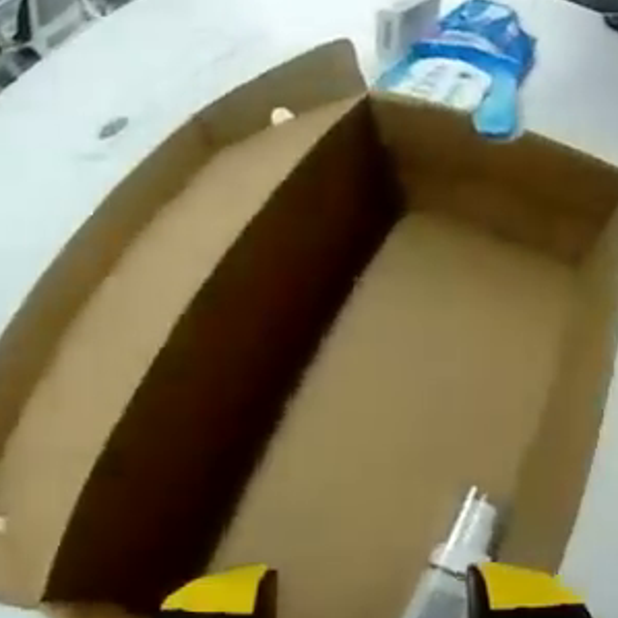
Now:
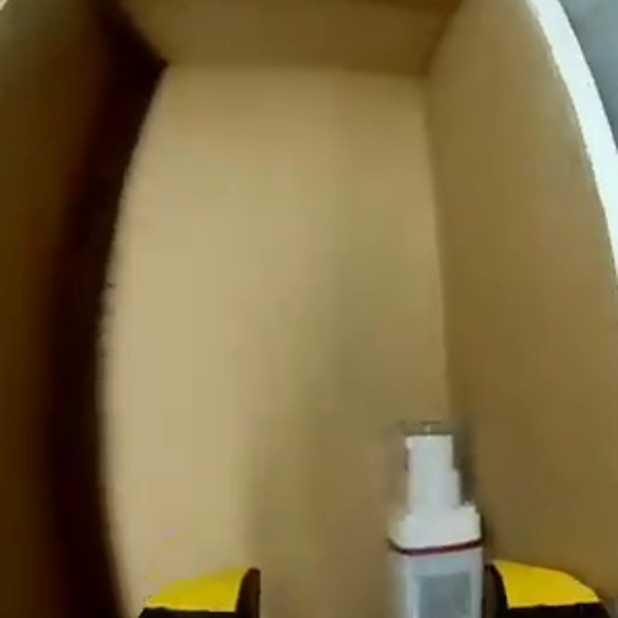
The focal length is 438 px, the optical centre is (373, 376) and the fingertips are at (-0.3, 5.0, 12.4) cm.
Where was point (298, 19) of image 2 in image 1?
[499, 204]
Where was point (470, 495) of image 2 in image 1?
[493, 549]
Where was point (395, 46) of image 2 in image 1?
[559, 240]
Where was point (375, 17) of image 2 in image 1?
[548, 216]
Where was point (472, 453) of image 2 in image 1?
[508, 523]
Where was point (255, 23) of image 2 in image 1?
[470, 197]
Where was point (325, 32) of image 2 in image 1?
[514, 216]
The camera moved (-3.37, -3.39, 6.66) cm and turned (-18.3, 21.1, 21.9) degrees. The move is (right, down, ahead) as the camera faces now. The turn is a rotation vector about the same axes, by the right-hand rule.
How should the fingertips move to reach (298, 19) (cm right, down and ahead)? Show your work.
Same point in image 1: (499, 204)
Lens distortion: too large to triangulate
Depth ≈ 13.6 cm
Right of the camera ≈ -3.1 cm
Down from the camera ≈ -15.0 cm
From the fingertips = (right, down, depth) - fingertips = (-3.1, -15.0, 13.6) - (-0.3, 5.0, 12.4) = (-2.8, -20.0, 1.2) cm
Between the fingers? no
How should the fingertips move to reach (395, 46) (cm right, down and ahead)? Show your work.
Same point in image 1: (559, 240)
Lens distortion: too large to triangulate
Depth ≈ 15.6 cm
Right of the camera ≈ 1.0 cm
Down from the camera ≈ -14.9 cm
From the fingertips = (right, down, depth) - fingertips = (1.0, -14.9, 15.6) - (-0.3, 5.0, 12.4) = (1.3, -19.9, 3.2) cm
Between the fingers? no
